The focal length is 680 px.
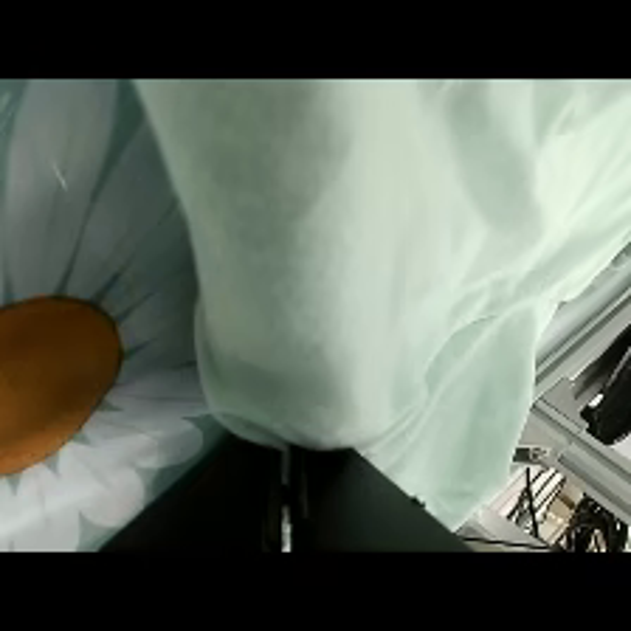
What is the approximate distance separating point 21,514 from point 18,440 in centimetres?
2.1

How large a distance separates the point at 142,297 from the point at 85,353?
0.044 feet

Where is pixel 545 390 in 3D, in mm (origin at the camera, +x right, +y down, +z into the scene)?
(147, 37, 395)

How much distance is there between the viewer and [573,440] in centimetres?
38.4

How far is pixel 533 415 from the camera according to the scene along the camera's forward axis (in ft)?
1.266

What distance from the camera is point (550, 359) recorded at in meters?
0.385

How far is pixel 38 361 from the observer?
110mm

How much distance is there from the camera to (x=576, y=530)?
0.401 meters

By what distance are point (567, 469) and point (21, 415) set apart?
34.3cm

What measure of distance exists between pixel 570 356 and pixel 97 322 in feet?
1.144

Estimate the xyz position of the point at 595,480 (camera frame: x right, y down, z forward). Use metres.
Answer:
(0.167, 0.085, 0.374)

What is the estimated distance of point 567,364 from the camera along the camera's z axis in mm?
403

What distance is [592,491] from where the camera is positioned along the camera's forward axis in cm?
37.8

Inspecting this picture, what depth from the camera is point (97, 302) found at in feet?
0.365

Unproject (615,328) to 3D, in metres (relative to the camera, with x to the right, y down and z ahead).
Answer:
(0.204, 0.001, 0.429)

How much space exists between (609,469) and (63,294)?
35.0 cm

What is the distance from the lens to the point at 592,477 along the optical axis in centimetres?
37.6
